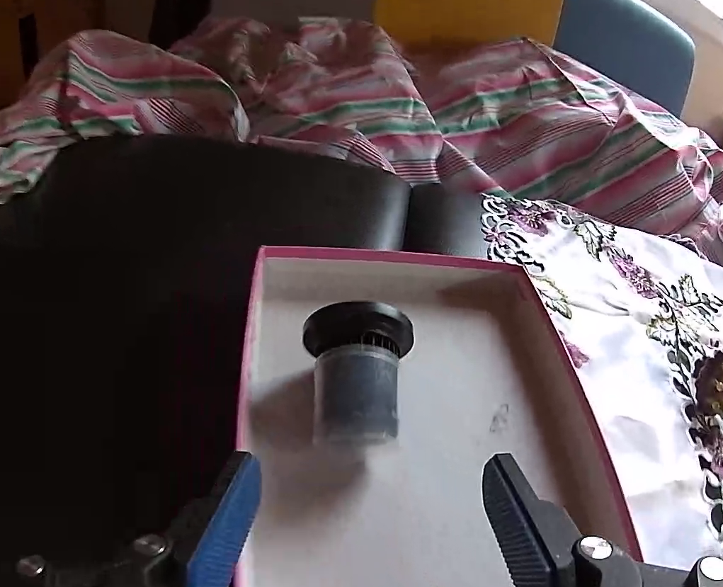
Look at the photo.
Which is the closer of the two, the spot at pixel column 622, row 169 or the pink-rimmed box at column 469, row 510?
The pink-rimmed box at column 469, row 510
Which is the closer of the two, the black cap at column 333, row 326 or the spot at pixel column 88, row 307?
The black cap at column 333, row 326
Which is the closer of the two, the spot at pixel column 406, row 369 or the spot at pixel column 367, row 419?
The spot at pixel column 367, row 419
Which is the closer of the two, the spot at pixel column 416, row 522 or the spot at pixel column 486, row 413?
The spot at pixel column 416, row 522
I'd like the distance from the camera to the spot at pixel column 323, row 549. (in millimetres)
174 millimeters
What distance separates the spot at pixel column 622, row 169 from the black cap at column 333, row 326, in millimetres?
570 millimeters
